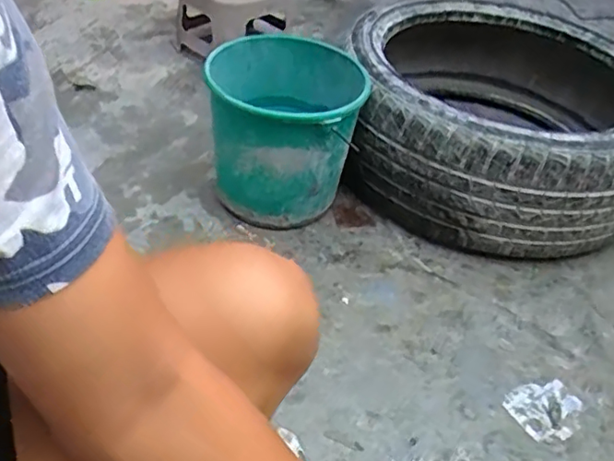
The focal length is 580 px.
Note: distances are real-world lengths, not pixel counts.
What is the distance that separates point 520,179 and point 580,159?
9.7cm

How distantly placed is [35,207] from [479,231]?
863mm

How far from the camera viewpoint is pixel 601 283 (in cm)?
104.4

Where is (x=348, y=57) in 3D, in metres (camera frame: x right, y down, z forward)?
(0.073, -0.302, 1.006)

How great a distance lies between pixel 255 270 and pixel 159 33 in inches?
51.28

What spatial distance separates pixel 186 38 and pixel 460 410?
1090 mm

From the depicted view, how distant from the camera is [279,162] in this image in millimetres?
912

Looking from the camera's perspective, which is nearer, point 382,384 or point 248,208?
point 382,384

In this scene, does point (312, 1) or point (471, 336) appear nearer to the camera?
point (471, 336)

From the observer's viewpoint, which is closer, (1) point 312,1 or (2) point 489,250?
(2) point 489,250

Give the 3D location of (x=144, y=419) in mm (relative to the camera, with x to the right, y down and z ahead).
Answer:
(-81, 94, 287)

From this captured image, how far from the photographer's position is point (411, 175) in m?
0.988

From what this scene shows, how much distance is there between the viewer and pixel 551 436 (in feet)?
2.642

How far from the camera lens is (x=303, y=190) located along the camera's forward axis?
97.8cm

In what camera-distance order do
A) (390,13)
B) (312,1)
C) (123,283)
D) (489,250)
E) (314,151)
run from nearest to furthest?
(123,283) → (314,151) → (489,250) → (390,13) → (312,1)

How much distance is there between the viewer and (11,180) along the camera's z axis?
0.230 metres

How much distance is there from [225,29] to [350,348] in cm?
83.4

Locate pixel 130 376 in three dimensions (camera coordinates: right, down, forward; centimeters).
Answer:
(-8.6, 7.1, 28.2)

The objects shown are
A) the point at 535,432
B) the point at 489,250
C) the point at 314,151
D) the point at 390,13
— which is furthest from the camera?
the point at 390,13

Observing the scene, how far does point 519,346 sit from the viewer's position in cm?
92.3

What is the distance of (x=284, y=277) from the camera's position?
0.385 meters

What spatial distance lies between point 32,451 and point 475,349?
28.51 inches

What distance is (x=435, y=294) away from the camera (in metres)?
0.963
